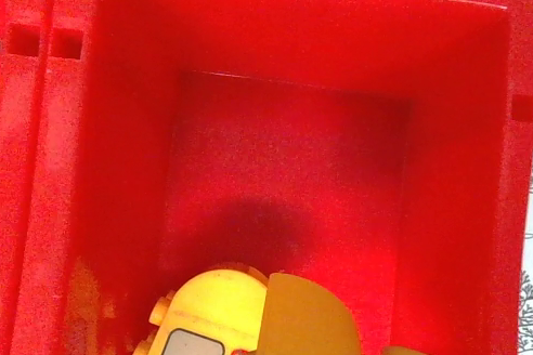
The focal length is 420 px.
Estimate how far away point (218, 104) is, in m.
0.172
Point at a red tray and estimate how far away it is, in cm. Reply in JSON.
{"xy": [313, 115], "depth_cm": 17.8}
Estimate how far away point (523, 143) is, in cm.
10.8
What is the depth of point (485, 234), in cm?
11.0
